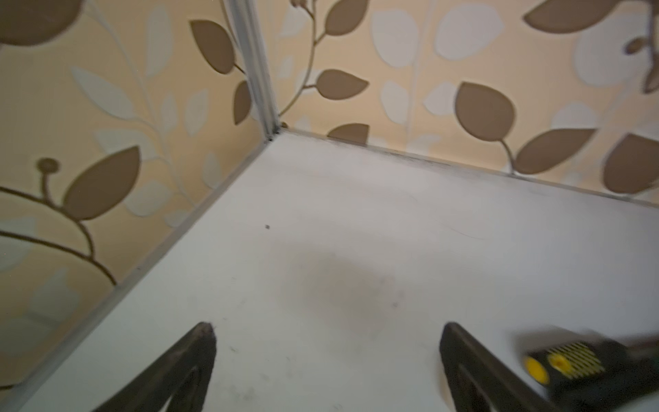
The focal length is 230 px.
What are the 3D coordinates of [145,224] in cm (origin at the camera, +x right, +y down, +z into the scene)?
(-29.0, 2.8, 36.2)

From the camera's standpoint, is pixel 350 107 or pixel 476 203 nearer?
pixel 476 203

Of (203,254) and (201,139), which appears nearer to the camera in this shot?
(203,254)

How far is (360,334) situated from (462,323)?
0.112 metres

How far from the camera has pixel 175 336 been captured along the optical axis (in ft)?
0.840

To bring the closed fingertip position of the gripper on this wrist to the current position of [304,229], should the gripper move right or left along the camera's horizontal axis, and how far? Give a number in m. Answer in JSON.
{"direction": "left", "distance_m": 0.036}

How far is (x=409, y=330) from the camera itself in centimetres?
25.0

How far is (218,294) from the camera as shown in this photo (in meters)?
0.285

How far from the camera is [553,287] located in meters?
0.273

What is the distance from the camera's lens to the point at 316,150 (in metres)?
0.473

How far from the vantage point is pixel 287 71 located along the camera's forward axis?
47.1cm

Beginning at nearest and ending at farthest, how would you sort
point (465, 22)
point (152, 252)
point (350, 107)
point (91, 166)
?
point (91, 166) < point (465, 22) < point (152, 252) < point (350, 107)

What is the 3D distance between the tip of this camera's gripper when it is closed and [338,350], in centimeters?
17.3

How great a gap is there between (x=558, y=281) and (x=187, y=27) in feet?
1.972

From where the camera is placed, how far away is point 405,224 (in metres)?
0.343

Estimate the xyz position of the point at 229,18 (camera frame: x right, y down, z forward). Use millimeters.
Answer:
(-178, -312, 410)

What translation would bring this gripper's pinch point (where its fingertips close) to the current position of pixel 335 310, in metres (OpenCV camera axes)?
(0.009, 0.063, 0.173)

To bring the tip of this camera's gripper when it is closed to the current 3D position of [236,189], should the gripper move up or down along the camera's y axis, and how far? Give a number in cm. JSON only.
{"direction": "up", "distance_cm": 7.8}

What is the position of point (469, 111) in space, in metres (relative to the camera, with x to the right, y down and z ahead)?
(0.234, -0.147, 0.384)

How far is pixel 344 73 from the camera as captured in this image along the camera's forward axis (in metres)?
0.427

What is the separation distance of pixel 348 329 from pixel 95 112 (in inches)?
15.05

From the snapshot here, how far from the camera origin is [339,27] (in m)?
0.384

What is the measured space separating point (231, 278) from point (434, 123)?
1.339ft

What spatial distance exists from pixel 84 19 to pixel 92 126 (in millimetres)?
105

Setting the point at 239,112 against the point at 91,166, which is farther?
the point at 239,112

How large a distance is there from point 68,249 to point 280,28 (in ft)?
1.468

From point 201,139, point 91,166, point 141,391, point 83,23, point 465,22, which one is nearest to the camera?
point 141,391
